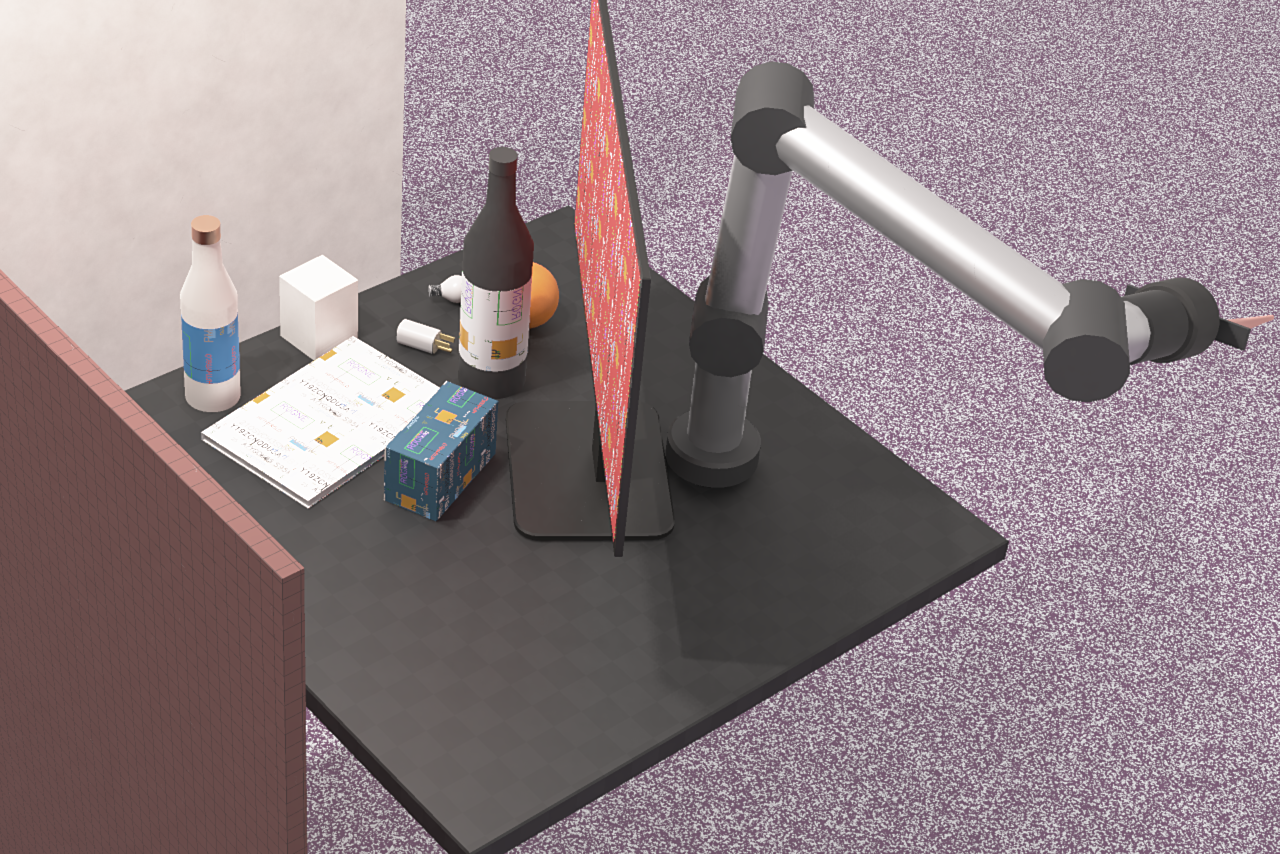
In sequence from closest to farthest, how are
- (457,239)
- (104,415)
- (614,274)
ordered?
1. (104,415)
2. (614,274)
3. (457,239)

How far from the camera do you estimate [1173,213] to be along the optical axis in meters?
4.678

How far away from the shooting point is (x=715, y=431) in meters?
2.628

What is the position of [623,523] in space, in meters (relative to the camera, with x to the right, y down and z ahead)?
(-0.016, 0.092, 2.343)

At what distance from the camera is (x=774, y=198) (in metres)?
2.436

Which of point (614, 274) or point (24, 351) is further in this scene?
point (614, 274)

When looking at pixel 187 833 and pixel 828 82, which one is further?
pixel 828 82

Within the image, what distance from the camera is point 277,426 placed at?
265.9 cm

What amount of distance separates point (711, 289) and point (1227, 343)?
520 millimetres

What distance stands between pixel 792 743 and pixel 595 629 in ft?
3.741

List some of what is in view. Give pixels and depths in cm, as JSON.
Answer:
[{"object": "book", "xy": [323, 421], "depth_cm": 267.1}, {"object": "bulb", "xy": [448, 289], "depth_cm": 285.0}]

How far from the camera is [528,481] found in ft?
8.612

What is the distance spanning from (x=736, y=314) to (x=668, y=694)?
1.306 feet

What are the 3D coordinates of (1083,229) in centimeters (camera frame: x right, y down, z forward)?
(83.1, -37.0, 461.3)

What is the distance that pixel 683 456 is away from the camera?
2.642 metres

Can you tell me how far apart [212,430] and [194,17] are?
58.8 cm

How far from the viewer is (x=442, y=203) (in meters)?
4.512

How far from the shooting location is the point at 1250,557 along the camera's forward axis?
3944 millimetres
